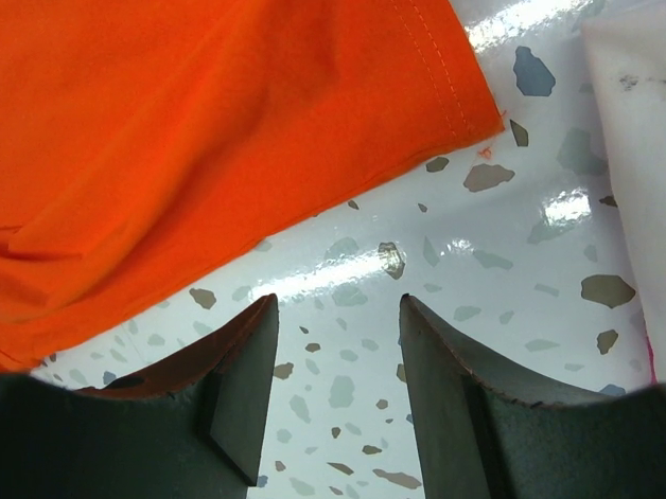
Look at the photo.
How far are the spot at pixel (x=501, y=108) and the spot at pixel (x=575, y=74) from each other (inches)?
1.1
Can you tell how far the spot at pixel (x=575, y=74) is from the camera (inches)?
6.2
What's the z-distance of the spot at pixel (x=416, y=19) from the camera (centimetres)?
17.0
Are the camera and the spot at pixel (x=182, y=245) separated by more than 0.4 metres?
No.
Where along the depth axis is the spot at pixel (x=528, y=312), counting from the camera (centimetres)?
19.7
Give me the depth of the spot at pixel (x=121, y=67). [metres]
0.225
